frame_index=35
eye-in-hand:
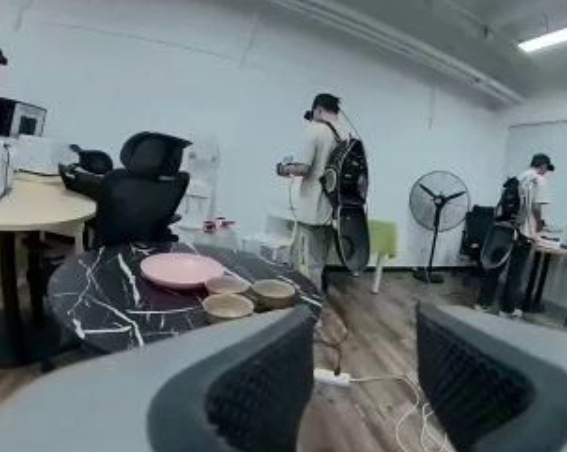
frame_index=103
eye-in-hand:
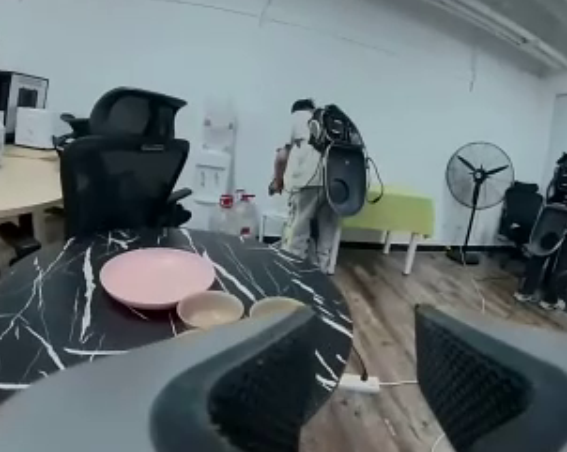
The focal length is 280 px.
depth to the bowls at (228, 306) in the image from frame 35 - 73 cm
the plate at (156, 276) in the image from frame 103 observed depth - 68 cm
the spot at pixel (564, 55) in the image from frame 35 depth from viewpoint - 214 cm
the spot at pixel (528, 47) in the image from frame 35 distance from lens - 176 cm
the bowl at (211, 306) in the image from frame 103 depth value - 58 cm
